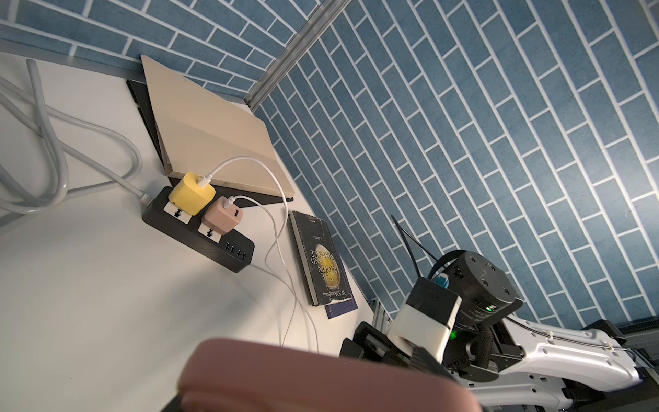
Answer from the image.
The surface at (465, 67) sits 52.8 cm from the camera.
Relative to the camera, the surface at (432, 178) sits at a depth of 61.7 cm.
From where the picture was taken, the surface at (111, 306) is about 24.4 cm away.
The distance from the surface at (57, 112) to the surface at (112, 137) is 5.2 cm.
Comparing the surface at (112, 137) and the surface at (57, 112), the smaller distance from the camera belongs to the surface at (57, 112).
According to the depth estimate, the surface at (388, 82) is 58.8 cm from the camera.
